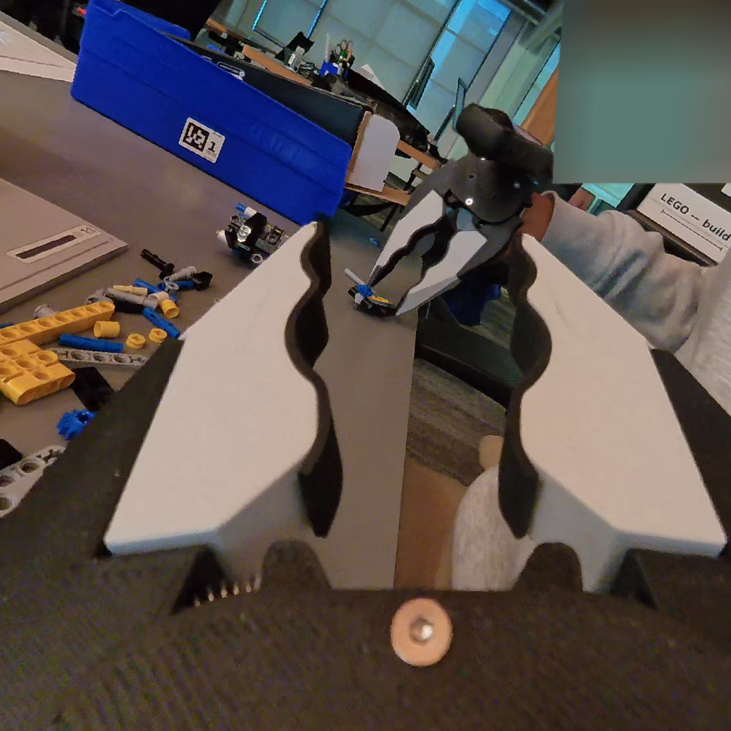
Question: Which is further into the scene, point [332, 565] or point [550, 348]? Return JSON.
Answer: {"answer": "point [332, 565]"}

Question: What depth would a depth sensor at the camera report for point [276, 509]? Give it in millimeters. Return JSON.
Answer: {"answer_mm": 73}

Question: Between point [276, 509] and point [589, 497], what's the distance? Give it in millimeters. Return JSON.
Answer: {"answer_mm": 41}

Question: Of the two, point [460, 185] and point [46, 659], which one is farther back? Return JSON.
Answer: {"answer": "point [460, 185]"}

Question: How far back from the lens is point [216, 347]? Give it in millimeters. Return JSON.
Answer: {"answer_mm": 96}

